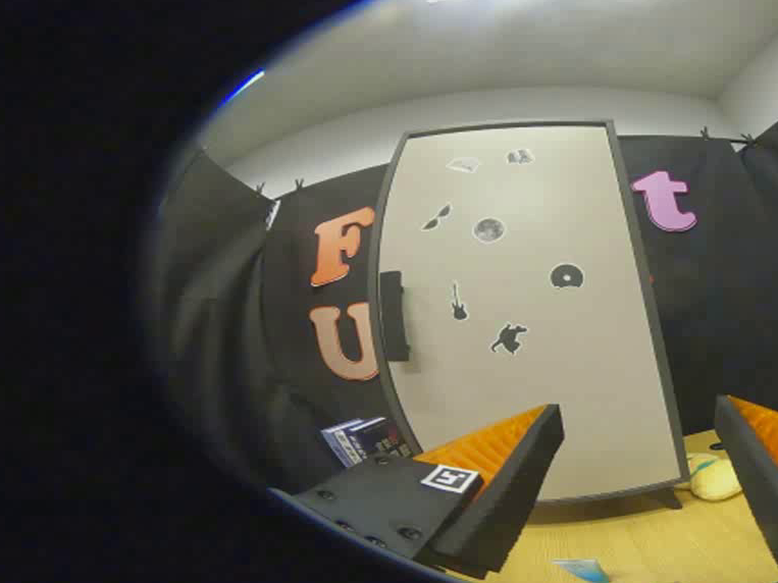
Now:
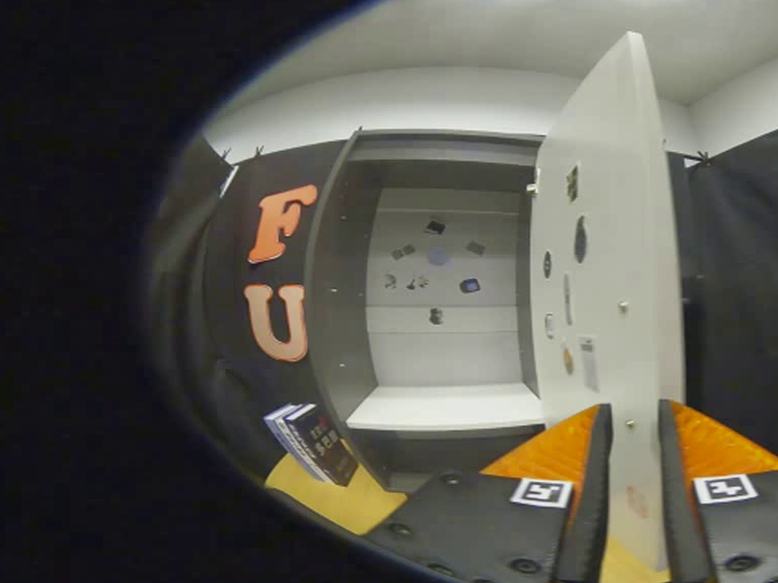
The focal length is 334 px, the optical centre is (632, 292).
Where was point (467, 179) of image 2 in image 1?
hidden
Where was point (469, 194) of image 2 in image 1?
hidden
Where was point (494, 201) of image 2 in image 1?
hidden
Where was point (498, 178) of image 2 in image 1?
hidden
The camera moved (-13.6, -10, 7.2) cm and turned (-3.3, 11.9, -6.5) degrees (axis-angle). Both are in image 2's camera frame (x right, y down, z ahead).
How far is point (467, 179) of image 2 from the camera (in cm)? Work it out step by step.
In image 1: hidden, so can't triangulate
Depth by eye ≈ 68.6 cm
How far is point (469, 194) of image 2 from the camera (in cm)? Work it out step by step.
In image 1: hidden, so can't triangulate
Depth by eye ≈ 77.7 cm
